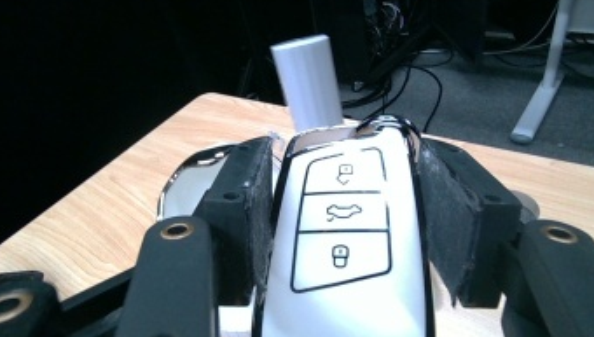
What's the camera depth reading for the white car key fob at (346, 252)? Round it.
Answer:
about 9 centimeters
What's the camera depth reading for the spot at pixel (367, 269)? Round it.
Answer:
about 9 centimeters
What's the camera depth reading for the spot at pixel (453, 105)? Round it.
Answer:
about 160 centimeters
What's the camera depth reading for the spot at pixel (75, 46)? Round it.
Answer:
about 108 centimeters
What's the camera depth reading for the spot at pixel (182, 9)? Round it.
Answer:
about 133 centimeters
